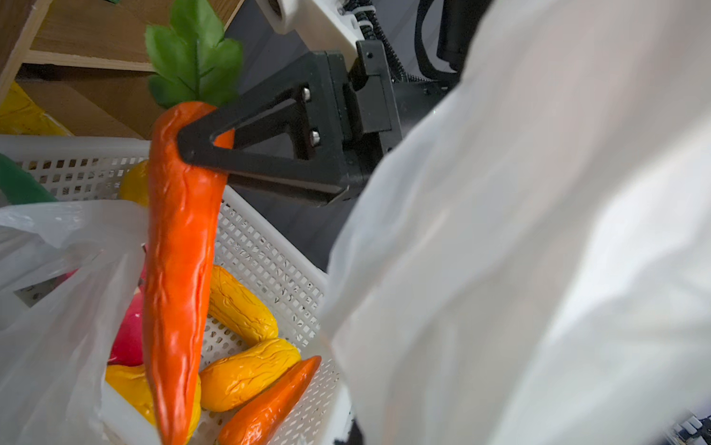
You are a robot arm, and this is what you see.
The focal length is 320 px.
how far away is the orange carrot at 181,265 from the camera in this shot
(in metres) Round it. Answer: I'd say 0.15m.
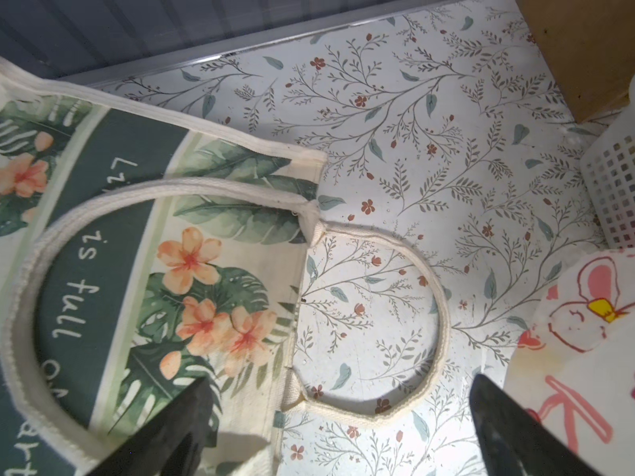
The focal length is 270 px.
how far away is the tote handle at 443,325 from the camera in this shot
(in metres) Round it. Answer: I'd say 0.27m.
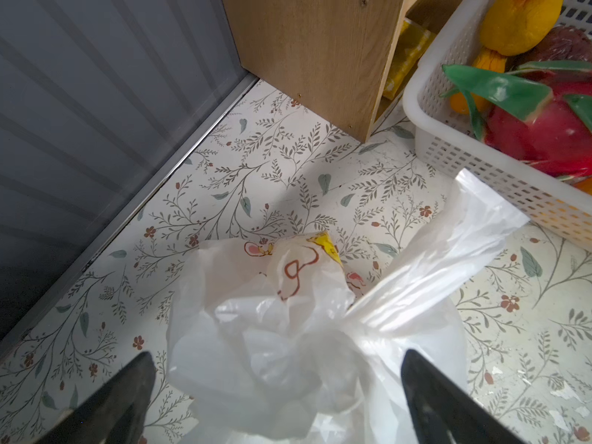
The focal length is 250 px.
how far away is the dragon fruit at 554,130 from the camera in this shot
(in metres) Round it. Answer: I'd say 0.26m.
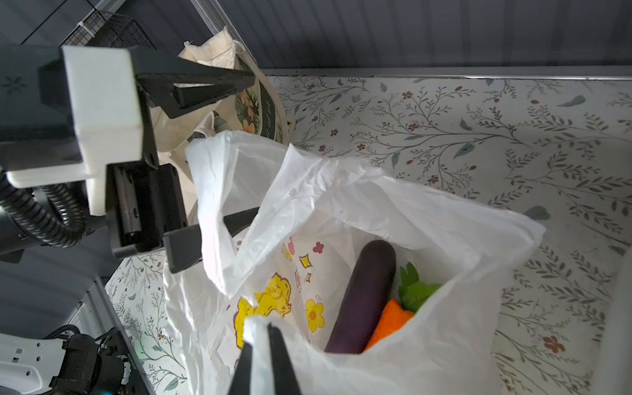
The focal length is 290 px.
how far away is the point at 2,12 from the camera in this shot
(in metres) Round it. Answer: I'd say 0.42m.
